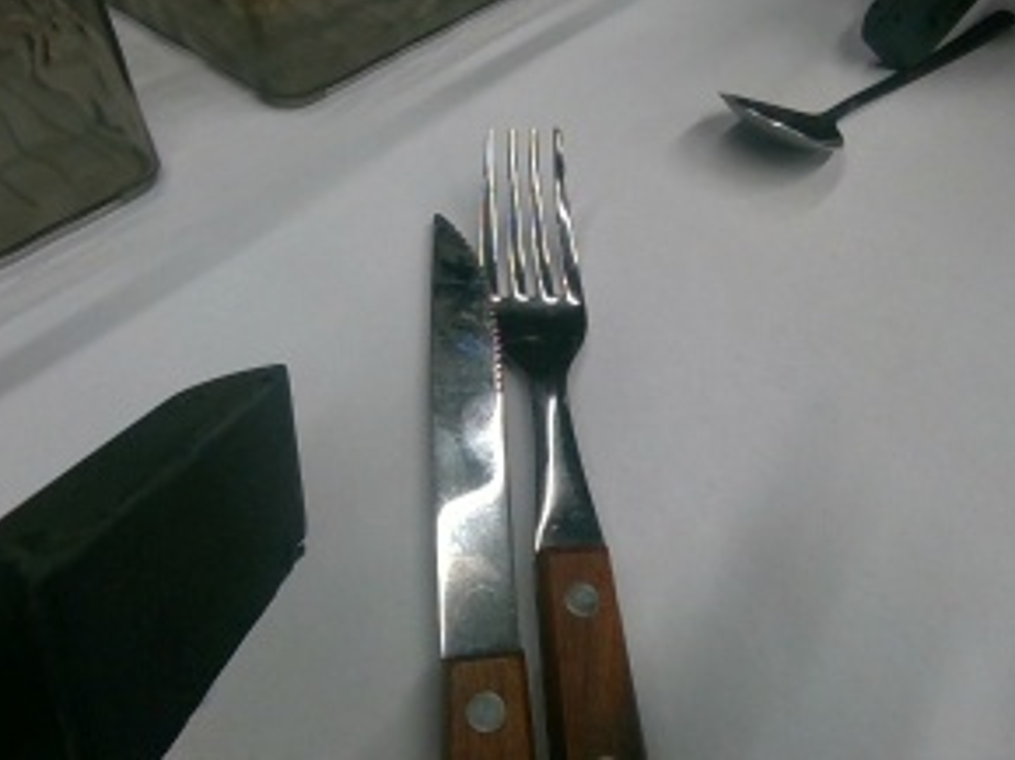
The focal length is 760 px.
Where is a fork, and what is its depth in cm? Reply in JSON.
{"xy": [530, 250], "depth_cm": 19.1}
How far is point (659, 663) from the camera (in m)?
0.13
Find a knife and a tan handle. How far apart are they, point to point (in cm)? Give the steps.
Knife: at (488, 698), depth ≈ 11.6 cm
Tan handle: at (586, 653), depth ≈ 12.3 cm
Offset in the image plane ≈ 1.6 cm
Depth offset = 12.3 - 11.6 = 0.7 cm
Total distance = sqrt(offset in the image plane^2 + depth offset^2) = sqrt(1.6^2 + 0.7^2) = 1.7 cm
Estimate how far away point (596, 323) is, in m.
0.18
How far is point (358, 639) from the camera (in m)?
0.13
